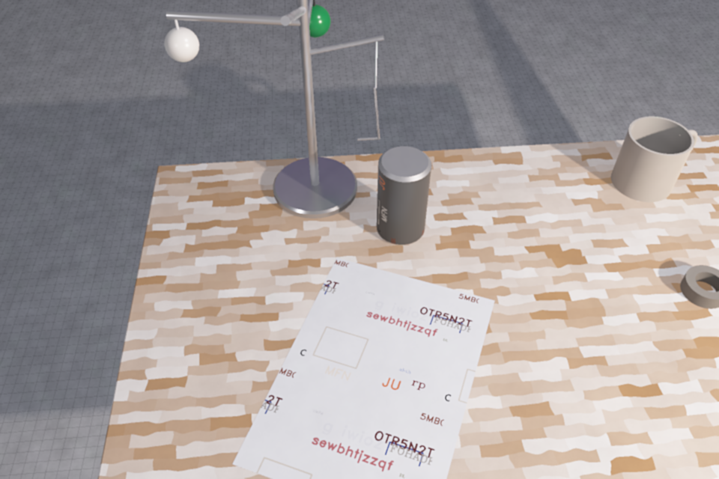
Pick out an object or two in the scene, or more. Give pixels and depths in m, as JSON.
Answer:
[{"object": "can", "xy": [402, 194], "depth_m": 0.790}]

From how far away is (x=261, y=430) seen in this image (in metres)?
0.684

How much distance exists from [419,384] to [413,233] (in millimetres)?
211

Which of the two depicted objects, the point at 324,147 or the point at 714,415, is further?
the point at 324,147

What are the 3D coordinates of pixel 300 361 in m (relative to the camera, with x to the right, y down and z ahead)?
(-0.068, 0.141, 0.741)

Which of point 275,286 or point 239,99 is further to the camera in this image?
point 239,99

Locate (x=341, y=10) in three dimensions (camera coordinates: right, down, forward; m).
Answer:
(-0.081, -1.013, 2.844)

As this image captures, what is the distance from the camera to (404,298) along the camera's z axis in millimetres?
803

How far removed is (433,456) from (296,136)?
170.8 cm

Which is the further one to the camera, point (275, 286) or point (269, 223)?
point (269, 223)

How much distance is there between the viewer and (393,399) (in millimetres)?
709

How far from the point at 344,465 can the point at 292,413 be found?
81 mm

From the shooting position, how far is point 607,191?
0.934 meters

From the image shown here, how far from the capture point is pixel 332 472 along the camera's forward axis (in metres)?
0.653

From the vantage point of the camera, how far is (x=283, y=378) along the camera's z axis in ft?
2.384

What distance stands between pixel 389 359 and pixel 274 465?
174mm

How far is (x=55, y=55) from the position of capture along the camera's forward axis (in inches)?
102.36

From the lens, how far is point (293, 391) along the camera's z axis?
2.349 feet
